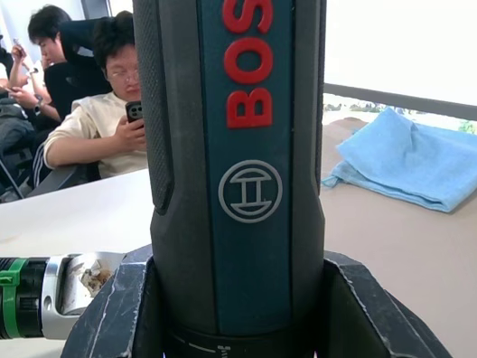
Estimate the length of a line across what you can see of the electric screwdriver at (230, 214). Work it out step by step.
Physical size ~ 3.3 cm
Opposite edges: (154, 214), (322, 214)
Size in the image = 322 - 154 = 168 px
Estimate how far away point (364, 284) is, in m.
0.07
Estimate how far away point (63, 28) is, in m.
1.16
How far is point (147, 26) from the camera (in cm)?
6.2
